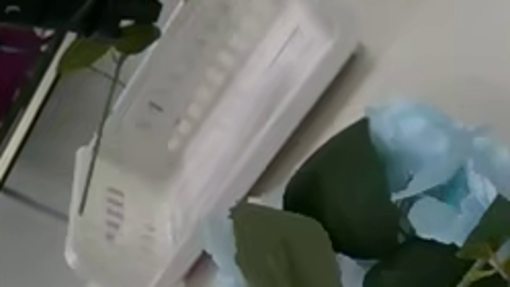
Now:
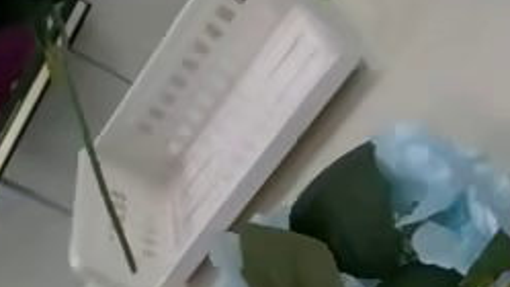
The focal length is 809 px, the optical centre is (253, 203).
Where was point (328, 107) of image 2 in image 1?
[326, 96]
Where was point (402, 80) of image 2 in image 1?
[400, 64]
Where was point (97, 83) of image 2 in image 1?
[99, 91]
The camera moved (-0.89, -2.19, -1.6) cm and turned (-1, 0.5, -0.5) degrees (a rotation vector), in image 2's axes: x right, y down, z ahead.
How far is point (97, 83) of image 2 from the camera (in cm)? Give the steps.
Same point in image 1: (99, 91)
Lens distortion: small
With the camera's turn undone = (99, 91) rotated by (1, -0.5, 0.5) degrees = (92, 75)
Shift in y = 75 − 83 = -8 px, too small to triangulate
Estimated depth ≈ 238.5 cm
